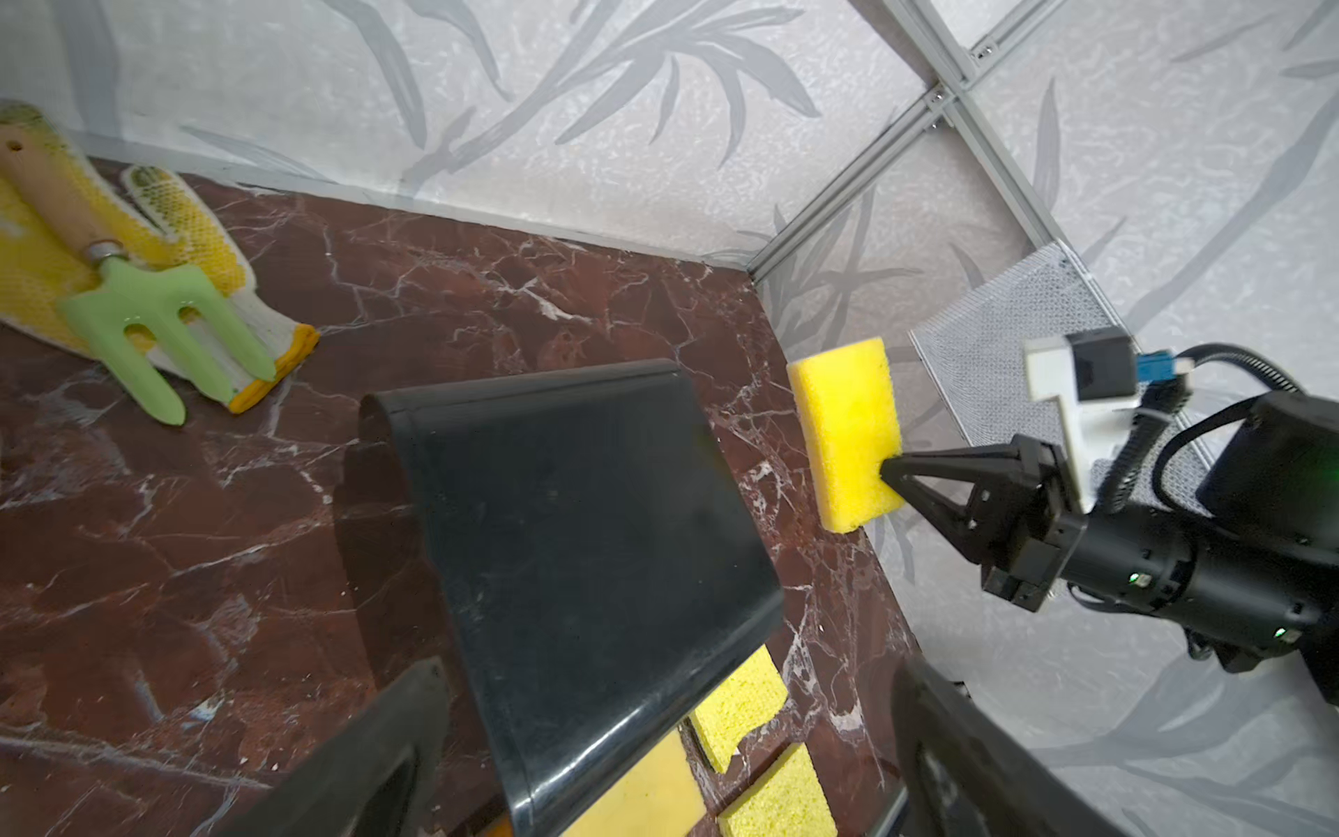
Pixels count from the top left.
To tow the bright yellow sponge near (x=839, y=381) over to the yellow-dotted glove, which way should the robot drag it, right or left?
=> Left.
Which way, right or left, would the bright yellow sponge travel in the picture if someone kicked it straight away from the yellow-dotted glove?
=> Right.
